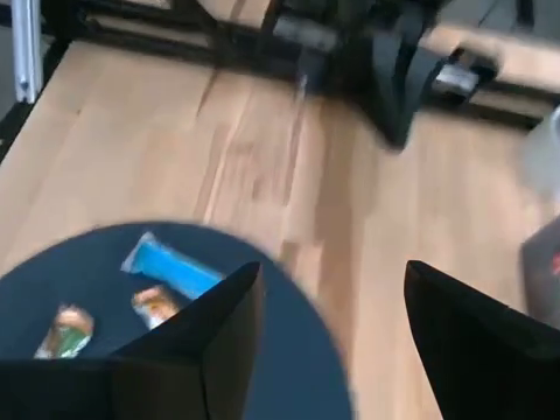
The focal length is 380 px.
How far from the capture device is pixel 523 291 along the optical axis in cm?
41.4

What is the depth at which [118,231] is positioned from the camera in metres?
0.397

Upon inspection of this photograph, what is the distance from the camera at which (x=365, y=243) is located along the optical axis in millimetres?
420

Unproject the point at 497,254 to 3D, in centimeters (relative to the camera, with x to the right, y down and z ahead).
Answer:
(25.4, 5.3, 43.0)

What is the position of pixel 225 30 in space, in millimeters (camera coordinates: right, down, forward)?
(-71, -236, 502)

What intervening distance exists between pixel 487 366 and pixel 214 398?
0.048m

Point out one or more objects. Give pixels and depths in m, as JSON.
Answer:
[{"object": "blue bar", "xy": [177, 268], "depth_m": 0.373}]

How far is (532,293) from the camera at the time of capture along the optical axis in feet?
1.324

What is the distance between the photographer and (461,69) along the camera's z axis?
300mm

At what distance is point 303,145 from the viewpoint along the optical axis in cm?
46.6

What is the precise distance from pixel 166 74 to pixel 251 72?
11.0 cm

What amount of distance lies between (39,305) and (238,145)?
0.855 feet

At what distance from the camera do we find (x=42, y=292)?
0.365 meters

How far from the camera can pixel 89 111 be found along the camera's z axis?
0.459 meters

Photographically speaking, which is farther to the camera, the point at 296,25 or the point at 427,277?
the point at 296,25

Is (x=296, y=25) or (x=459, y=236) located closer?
(x=296, y=25)

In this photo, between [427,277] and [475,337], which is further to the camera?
[427,277]

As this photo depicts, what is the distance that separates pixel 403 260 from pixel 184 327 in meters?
0.382
